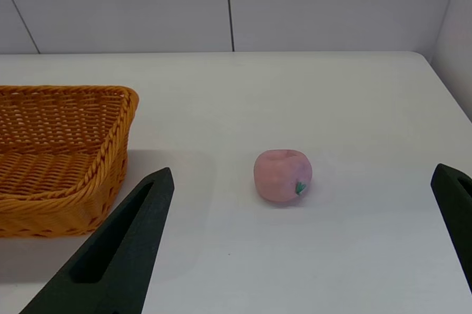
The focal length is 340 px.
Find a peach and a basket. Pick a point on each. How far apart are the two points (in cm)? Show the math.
Peach: pixel (282, 175), depth ≈ 36.0 cm
Basket: pixel (28, 157), depth ≈ 45.2 cm
Gap in the image plane ≈ 33.8 cm
Depth gap = 45.2 - 36.0 = 9.2 cm
Distance = √(gap in the image plane² + depth gap²) = √(33.8² + 9.2²) = 35.0 cm
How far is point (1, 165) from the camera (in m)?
0.443
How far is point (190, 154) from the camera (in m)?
0.459
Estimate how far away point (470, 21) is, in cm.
53.8
